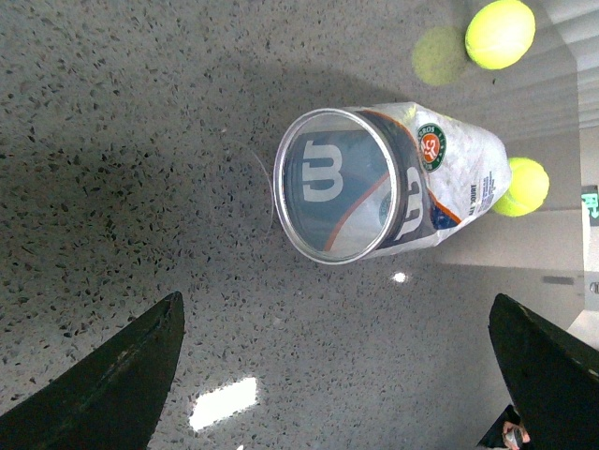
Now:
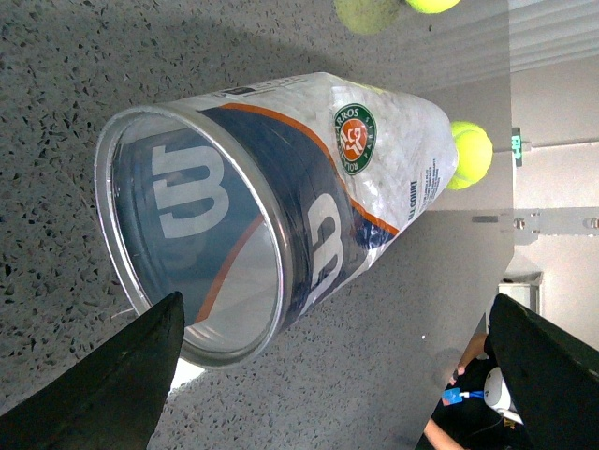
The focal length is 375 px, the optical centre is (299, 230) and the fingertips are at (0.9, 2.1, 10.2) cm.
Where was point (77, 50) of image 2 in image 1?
[271, 84]
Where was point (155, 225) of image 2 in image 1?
[300, 191]
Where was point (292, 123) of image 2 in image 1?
[399, 125]
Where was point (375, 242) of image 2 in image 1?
[442, 225]
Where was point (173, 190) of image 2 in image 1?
[312, 170]
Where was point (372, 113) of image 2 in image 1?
[443, 131]
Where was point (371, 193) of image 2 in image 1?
[440, 187]
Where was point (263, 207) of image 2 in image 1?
[388, 165]
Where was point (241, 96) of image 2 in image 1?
[369, 108]
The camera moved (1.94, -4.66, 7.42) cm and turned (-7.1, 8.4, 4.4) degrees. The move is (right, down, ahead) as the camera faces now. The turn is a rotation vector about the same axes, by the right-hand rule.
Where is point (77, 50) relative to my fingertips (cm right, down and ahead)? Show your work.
Same point in image 1: (271, 84)
Lens distortion: small
Without the rotation = (271, 84) rotated by (7.1, -8.4, -4.4) degrees = (197, 28)
Shift in x = 197 - 77 = 120 px
Pixels from centre = 197 - 299 = -102 px
Depth = (focal length × move right - pixels from centre × move ahead) / shift = (375 × 1.94 - (-102) × 7.42) / 120 = (727.5 - (-756.84)) / 120 = 1484.34 / 120 = 12.4 cm
Right of the camera ≈ -7.5 cm
Down from the camera ≈ -6.0 cm
Offset = (right, down, depth) - fingertips = (-7.5, -6.0, 12.4) - (0.9, 2.1, 10.2) = (-8.4, -8.1, 2.2) cm
If I closed now, would that point be between the fingertips? no
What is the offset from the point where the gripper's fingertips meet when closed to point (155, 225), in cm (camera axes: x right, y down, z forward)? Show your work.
Same point in image 1: (300, 191)
Lens distortion: small
Without the rotation = (300, 191) rotated by (7.1, -8.4, -4.4) degrees = (239, 145)
Shift in x = 239 - 155 = 84 px
Pixels from centre = 239 - 299 = -60 px
Depth = (focal length × move right - pixels from centre × move ahead) / shift = (375 × 1.94 - (-60) × 7.42) / 84 = (727.5 - (-445.2)) / 84 = 1172.7 / 84 = 14.0 cm
Right of the camera = (x - centre x) × depth / focal length = (155 - 299) × 14.0 / 375 = -5.4 cm
Down from the camera = (y - centre y) × depth / focal length = (225 - 230) × 14.0 / 375 = -0.2 cm
Offset = (right, down, depth) - fingertips = (-5.4, -0.2, 14.0) - (0.9, 2.1, 10.2) = (-6.3, -2.3, 3.8) cm
If I closed now, would that point be between the fingertips? no
